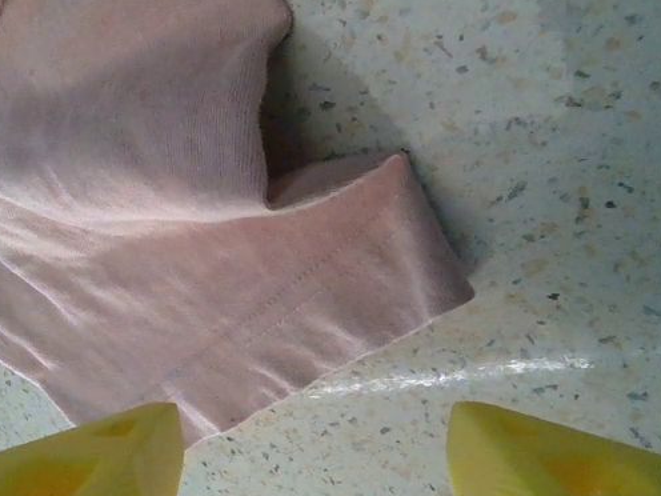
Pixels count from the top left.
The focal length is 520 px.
Who's farther from the camera here, point <299, 419> or point <397, 219>?
Point <299, 419>.
Given point <164, 387> and point <92, 436>, return the one farther from the camera.
Point <164, 387>.
Point <299, 419> and point <397, 219>: distance?
About 74 mm.
